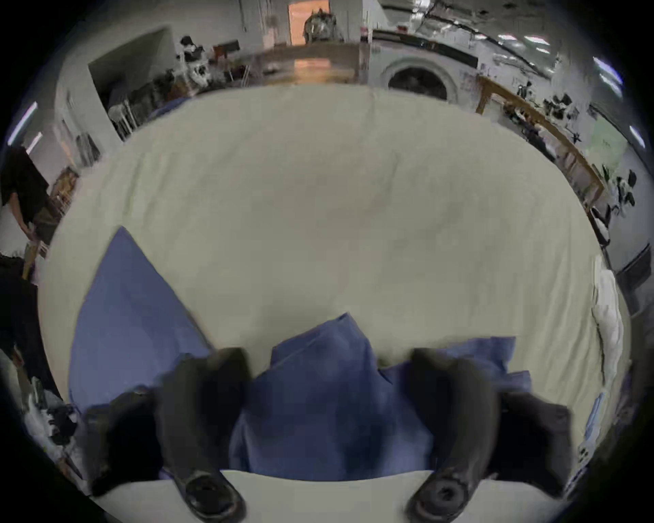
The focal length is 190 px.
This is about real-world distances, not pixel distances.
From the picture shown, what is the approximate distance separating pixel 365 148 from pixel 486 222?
18.9 centimetres

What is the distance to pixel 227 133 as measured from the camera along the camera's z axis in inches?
11.42

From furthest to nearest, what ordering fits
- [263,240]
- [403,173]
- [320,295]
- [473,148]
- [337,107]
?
1. [337,107]
2. [473,148]
3. [403,173]
4. [263,240]
5. [320,295]

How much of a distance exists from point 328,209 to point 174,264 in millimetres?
173

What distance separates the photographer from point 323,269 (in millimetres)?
159

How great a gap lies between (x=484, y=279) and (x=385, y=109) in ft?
1.30

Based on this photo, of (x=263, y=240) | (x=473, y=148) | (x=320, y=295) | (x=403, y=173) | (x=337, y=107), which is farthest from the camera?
(x=337, y=107)

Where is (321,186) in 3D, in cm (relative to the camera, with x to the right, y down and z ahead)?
(-0.6, -8.3, 20.4)

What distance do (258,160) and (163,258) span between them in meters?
0.18

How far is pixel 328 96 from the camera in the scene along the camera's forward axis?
0.37 meters

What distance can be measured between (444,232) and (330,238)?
117 millimetres

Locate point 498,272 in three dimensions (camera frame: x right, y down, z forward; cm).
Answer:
(17.9, 1.1, 15.1)

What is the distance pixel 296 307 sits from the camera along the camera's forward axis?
0.478 ft

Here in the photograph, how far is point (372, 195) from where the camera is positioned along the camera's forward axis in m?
0.20

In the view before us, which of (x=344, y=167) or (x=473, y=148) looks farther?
(x=473, y=148)

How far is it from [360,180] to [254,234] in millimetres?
131

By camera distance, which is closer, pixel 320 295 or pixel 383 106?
pixel 320 295

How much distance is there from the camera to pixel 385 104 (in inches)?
13.76

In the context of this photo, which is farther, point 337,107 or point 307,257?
point 337,107

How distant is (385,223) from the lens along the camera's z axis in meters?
0.18

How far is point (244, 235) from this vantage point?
0.18 meters

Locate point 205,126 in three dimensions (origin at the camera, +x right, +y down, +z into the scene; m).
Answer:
(-0.291, -0.323, 0.328)

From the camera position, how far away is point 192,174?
233 millimetres
